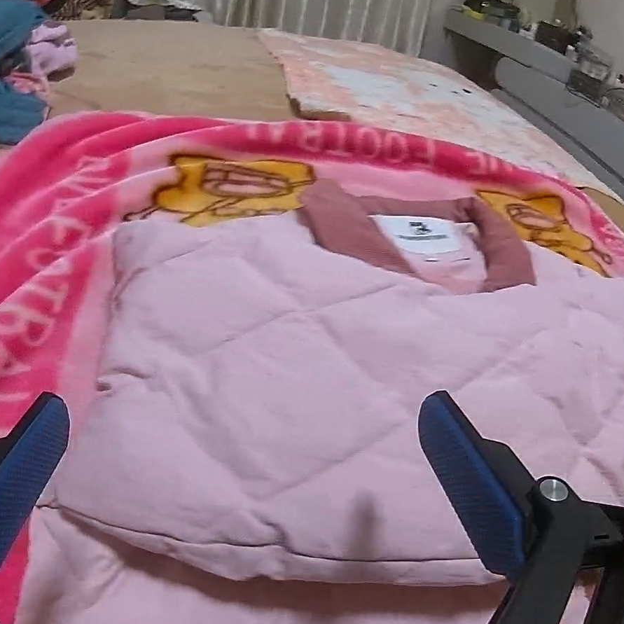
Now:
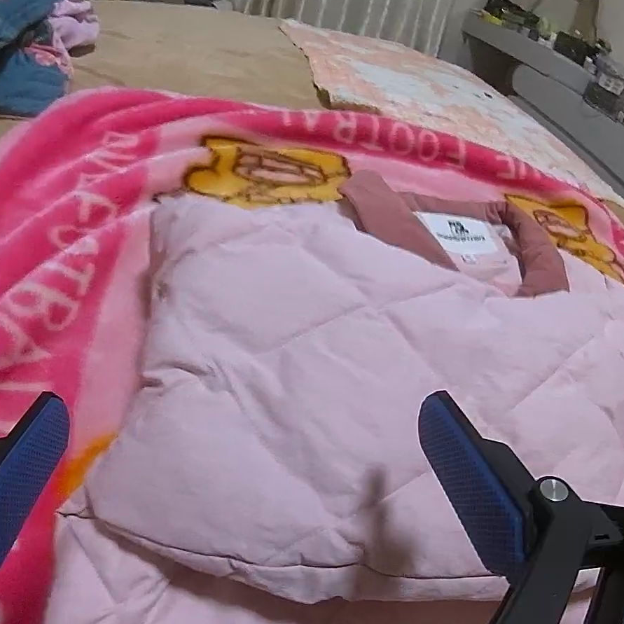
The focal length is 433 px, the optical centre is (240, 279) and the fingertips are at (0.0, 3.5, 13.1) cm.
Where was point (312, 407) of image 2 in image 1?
[235, 403]
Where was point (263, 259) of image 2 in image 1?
[202, 273]
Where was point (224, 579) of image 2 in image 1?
[166, 557]
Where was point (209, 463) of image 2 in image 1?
[146, 454]
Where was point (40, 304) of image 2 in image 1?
[19, 323]
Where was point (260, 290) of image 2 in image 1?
[198, 302]
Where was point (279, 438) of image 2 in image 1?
[202, 429]
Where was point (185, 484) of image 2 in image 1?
[122, 472]
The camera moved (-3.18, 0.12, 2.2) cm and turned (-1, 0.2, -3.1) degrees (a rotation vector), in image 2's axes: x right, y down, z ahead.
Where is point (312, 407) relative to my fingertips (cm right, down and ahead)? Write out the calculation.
Same point in image 1: (235, 403)
Lens distortion: small
With the camera's turn undone = (235, 403) rotated by (1, -0.2, 3.1) degrees = (227, 394)
Parallax in x = 227 - 312 = -85 px
Pixels from centre = 227 - 240 = -13 px
Depth = (focal length * move right - pixels from centre * move ahead) / parallax = (433 * (-3.18) - (-13) * 2.2) / (-85) = (-1376.94 - (-28.6)) / (-85) = -1348.34 / (-85) = 15.9 cm
Right of the camera ~ 2.8 cm
Down from the camera ~ 4.9 cm
Offset = (right, down, depth) - fingertips = (2.8, 4.9, 15.9) - (0.0, 3.5, 13.1) = (2.8, 1.4, 2.8) cm
Would the fingertips close on that exact spot? no
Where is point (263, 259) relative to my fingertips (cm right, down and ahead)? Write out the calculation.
Same point in image 1: (202, 273)
Lens distortion: small
With the camera's turn undone = (202, 273) rotated by (1, -0.2, 3.1) degrees = (201, 263)
Parallax in x = 201 - 263 = -62 px
Pixels from centre = 201 - 240 = -39 px
Depth = (focal length * move right - pixels from centre * move ahead) / parallax = (433 * (-3.18) - (-39) * 2.2) / (-62) = (-1376.94 - (-85.8)) / (-62) = -1291.14 / (-62) = 20.8 cm
Right of the camera = (x - centre x) * depth / focal length = (263 - 240) * 20.8 / 433 = 1.1 cm
Down from the camera = (y - centre y) * depth / focal length = (259 - 279) * 20.8 / 433 = -1.0 cm
Offset = (right, down, depth) - fingertips = (1.1, -1.0, 20.8) - (0.0, 3.5, 13.1) = (1.1, -4.5, 7.7) cm
Would the fingertips close on that exact spot? no
